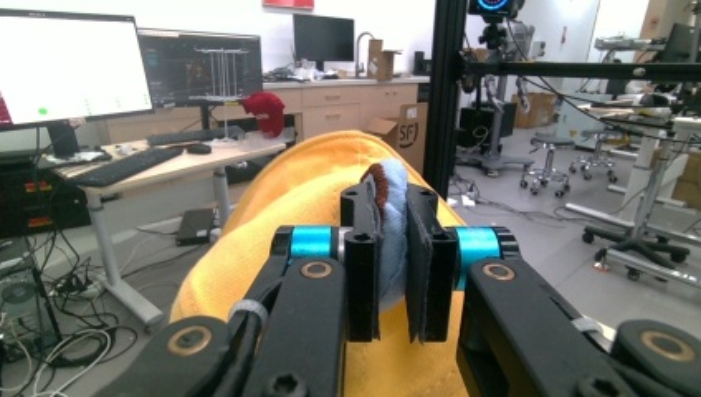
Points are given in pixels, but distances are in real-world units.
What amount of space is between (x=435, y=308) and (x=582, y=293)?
6.502ft

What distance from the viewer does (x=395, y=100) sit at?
11.149 feet

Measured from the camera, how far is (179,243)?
2.088 metres

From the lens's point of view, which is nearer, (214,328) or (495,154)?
(214,328)

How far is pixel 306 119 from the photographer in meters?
2.882

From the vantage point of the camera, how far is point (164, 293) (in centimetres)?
165.4

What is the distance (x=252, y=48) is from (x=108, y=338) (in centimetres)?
138.2

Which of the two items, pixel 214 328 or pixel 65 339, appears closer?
pixel 214 328

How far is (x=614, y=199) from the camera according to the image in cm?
281.8

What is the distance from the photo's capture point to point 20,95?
46.42 inches

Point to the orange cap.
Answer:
(281, 215)

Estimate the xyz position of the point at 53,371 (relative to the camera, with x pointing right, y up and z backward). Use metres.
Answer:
(-1.032, -0.601, -1.238)

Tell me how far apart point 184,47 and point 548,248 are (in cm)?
217.7

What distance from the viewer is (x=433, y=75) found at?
4.184ft

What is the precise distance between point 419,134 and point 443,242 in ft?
10.315

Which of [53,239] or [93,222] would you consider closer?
[93,222]

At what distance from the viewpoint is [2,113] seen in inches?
45.78

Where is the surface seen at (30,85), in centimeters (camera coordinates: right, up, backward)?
(-106.9, 37.8, -118.9)
